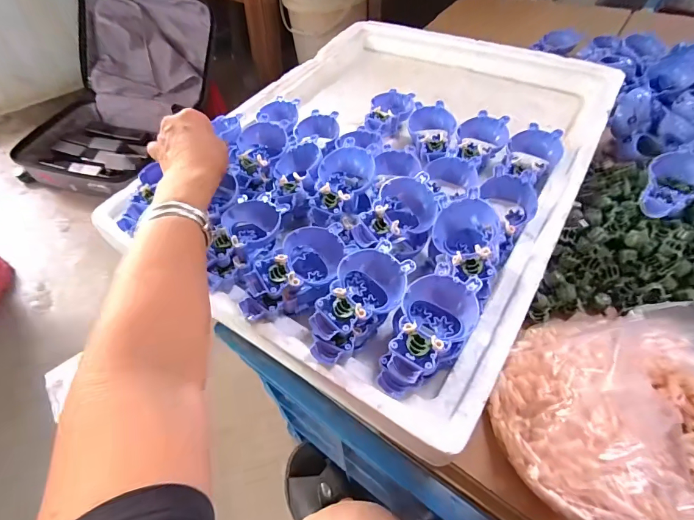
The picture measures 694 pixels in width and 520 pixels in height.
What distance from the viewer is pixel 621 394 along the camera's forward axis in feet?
1.032

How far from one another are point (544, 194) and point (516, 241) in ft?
0.262

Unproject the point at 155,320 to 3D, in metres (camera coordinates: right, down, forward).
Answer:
(-0.112, 0.035, 0.215)

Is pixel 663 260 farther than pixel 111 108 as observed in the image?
No

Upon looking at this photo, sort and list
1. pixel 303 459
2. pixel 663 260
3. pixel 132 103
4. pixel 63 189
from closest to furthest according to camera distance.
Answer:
pixel 663 260 → pixel 303 459 → pixel 63 189 → pixel 132 103

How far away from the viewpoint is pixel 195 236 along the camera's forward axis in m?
0.296

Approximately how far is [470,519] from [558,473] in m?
0.079

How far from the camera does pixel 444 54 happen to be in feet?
2.151

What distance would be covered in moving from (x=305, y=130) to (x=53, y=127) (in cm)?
127.4

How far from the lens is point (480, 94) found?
604 mm

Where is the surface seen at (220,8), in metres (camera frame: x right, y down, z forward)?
(-0.552, -1.095, 1.610)

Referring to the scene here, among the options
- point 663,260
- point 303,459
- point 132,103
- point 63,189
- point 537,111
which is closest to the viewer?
point 663,260

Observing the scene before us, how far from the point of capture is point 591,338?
0.335 m

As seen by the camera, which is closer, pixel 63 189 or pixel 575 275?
pixel 575 275

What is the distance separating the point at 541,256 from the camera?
1.221ft

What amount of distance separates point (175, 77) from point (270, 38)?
0.381m

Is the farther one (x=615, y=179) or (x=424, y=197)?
(x=615, y=179)

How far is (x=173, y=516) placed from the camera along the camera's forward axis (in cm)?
14.6

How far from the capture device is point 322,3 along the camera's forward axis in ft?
4.079

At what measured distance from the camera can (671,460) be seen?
30.4 cm

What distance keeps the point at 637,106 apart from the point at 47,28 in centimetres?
166.4

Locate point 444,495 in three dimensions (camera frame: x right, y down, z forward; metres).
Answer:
(0.081, 0.197, 0.320)

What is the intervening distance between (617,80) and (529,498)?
549mm
